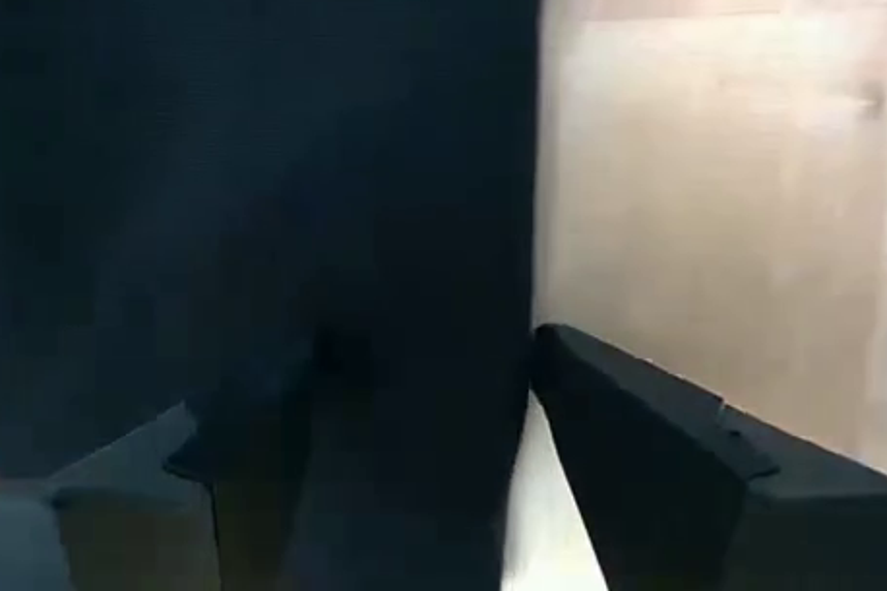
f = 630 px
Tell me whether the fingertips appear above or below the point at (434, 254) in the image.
below
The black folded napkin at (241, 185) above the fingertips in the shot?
yes
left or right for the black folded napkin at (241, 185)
left
